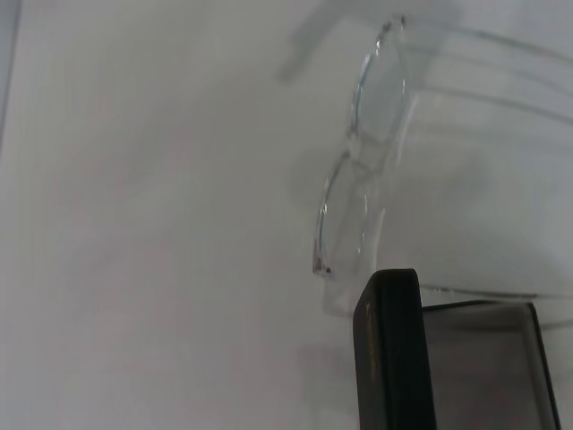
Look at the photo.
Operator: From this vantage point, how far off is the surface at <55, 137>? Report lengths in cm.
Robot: Estimated at 47.3 centimetres.
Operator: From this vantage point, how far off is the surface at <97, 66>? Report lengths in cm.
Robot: Estimated at 48.3 centimetres.
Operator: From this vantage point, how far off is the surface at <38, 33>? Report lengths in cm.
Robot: Estimated at 54.3 centimetres.
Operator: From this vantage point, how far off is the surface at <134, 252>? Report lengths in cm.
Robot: Estimated at 38.5 centimetres.
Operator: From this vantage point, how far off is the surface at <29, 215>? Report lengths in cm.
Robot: Estimated at 45.0 centimetres.
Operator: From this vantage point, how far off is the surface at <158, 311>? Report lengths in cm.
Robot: Estimated at 35.9 centimetres.
